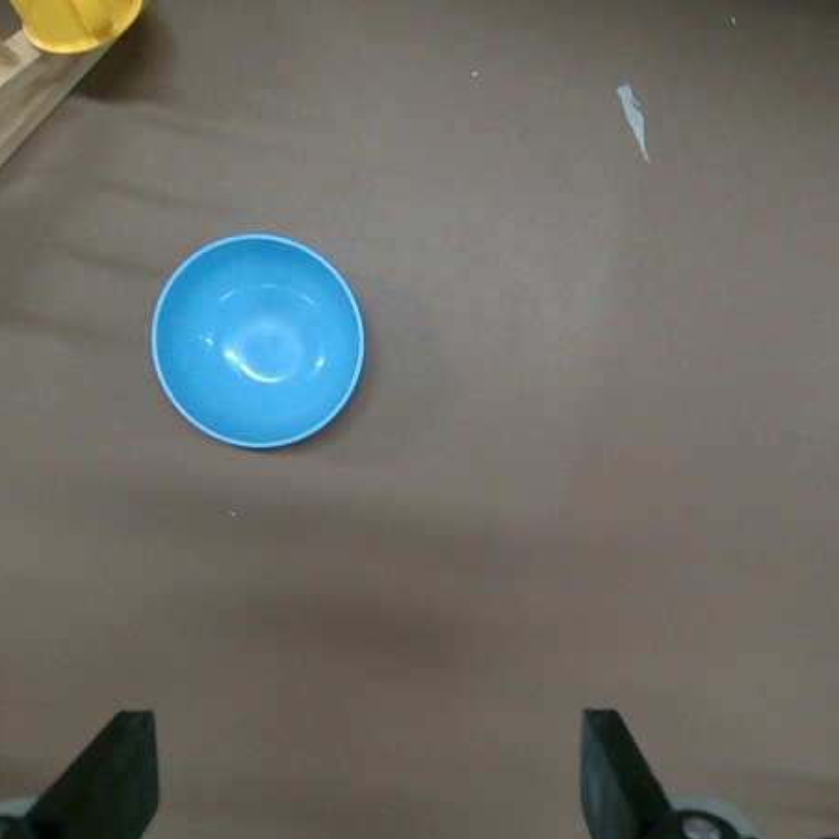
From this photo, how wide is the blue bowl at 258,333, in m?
approx. 0.13 m

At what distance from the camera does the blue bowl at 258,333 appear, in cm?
approx. 49 cm

